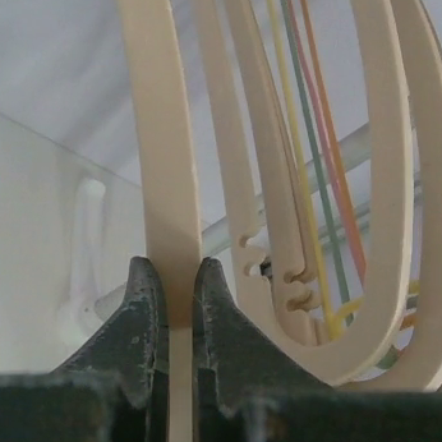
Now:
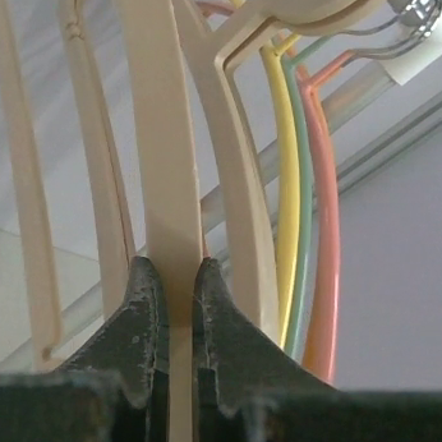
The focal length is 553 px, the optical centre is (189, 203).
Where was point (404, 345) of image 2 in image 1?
out of view
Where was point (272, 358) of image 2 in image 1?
on the gripper
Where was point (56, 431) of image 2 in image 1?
on the gripper
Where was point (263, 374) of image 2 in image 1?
on the gripper
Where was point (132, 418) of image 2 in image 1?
on the gripper
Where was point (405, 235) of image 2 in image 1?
out of view
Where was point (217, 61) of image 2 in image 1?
out of view
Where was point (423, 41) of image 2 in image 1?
out of view
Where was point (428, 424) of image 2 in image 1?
on the gripper
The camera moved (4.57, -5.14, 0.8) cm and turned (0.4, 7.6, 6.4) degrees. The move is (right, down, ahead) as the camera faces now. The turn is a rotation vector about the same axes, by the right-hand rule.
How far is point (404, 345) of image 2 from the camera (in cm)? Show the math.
In image 1: out of view, so can't triangulate
Depth ~ 66.2 cm
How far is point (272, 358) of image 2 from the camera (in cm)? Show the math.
In image 1: it moves with the camera, so can't triangulate
Depth ~ 8.2 cm
